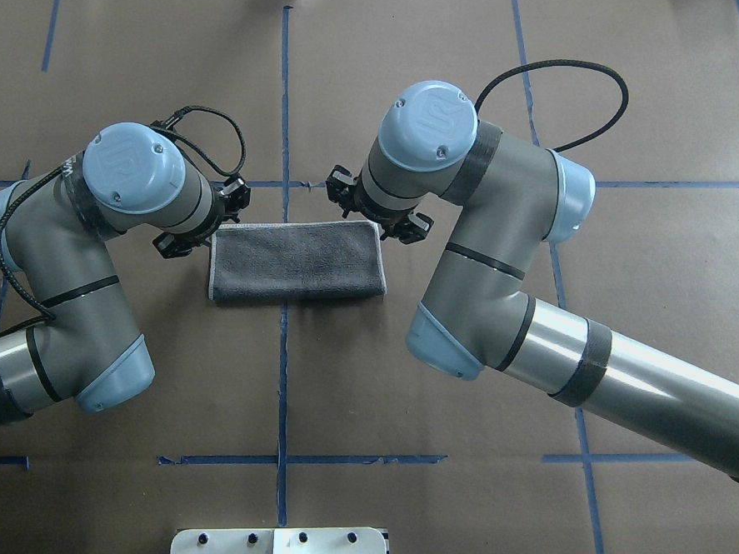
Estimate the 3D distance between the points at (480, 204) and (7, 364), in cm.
43.6
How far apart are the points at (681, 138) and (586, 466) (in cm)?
54.8
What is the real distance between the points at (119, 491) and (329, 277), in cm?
39.2
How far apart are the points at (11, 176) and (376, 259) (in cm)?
57.3
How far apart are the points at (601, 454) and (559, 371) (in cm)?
35.6
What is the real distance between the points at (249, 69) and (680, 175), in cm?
70.3
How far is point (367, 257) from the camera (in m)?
0.85
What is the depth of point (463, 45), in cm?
99.2
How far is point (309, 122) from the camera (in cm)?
93.8
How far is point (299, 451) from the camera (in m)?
0.76
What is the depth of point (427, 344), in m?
0.52
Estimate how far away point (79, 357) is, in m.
0.51
